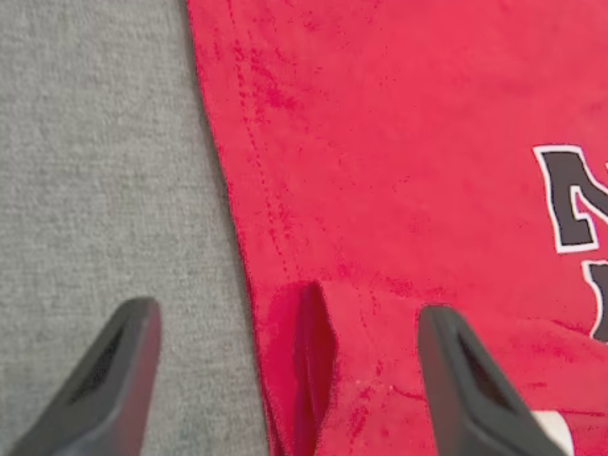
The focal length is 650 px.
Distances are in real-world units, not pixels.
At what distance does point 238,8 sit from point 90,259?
0.292 feet

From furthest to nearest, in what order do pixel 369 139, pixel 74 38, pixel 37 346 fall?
1. pixel 369 139
2. pixel 74 38
3. pixel 37 346

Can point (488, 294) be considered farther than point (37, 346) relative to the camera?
Yes

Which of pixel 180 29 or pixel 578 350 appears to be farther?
pixel 578 350

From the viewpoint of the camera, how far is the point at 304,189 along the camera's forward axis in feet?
0.610

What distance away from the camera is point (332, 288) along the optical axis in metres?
0.170

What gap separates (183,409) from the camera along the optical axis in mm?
149

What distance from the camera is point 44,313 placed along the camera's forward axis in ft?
0.442

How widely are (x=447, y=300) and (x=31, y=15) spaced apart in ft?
0.459

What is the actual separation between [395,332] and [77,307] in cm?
8.5

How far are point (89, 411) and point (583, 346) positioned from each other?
200 millimetres

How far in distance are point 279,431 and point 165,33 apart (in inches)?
4.32

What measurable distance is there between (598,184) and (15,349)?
235mm

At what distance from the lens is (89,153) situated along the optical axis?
152mm

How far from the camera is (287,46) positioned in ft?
0.650

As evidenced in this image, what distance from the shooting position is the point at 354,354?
0.164m

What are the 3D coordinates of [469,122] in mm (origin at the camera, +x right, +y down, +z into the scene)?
(59, -37, 239)

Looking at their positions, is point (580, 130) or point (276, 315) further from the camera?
point (580, 130)

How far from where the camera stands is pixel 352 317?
169mm

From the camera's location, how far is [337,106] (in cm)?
20.4

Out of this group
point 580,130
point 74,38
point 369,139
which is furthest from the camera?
point 580,130

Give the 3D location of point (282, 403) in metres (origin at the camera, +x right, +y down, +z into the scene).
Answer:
(-0.005, 0.045, 0.161)

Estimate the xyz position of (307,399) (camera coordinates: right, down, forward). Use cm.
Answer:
(0.1, 4.4, 16.4)
